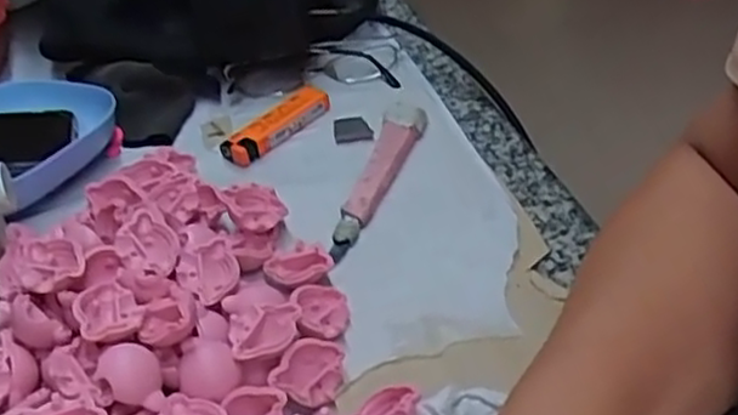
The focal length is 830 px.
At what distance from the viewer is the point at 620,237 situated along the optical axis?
352 mm

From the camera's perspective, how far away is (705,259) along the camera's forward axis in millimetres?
320

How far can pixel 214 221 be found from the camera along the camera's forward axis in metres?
0.47

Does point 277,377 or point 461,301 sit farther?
point 461,301

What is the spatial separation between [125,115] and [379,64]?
0.18 meters

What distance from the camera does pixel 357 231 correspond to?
1.494 feet

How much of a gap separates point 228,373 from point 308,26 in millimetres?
304

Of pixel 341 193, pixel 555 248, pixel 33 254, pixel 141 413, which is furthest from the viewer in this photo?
pixel 341 193

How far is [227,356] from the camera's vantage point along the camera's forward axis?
1.189 ft

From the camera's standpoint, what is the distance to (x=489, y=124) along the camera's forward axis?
52.6 centimetres

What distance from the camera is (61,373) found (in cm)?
34.2

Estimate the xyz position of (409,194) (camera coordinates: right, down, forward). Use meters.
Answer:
(0.023, -0.007, 0.473)

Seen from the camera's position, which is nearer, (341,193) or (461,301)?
(461,301)

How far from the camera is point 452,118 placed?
1.745 feet

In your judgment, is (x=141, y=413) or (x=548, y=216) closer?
(x=141, y=413)

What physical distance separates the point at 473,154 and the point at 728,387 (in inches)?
8.57

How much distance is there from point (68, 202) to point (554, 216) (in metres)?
0.29

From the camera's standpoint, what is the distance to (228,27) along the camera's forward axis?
0.57m

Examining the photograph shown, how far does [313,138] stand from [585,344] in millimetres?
275

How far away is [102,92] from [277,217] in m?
0.18

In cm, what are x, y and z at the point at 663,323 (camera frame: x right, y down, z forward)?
(10.9, 4.3, 30.6)

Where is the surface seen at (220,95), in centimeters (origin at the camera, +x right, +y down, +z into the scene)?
(-10.5, -7.9, 58.1)

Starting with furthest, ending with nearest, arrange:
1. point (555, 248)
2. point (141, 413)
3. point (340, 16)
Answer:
point (340, 16)
point (555, 248)
point (141, 413)
